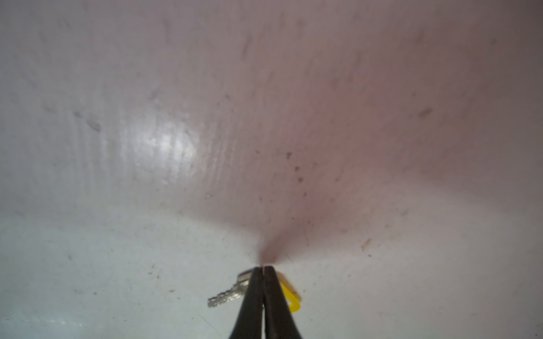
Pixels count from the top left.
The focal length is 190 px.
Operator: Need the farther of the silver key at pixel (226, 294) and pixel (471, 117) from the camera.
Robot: the silver key at pixel (226, 294)
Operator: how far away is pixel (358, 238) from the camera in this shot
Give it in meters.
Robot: 0.092m
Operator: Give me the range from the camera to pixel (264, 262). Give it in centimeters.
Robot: 10.1cm
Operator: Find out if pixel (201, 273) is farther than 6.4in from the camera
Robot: no
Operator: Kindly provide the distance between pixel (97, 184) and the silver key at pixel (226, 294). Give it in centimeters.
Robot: 9.3cm
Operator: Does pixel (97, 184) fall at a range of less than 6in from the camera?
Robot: yes
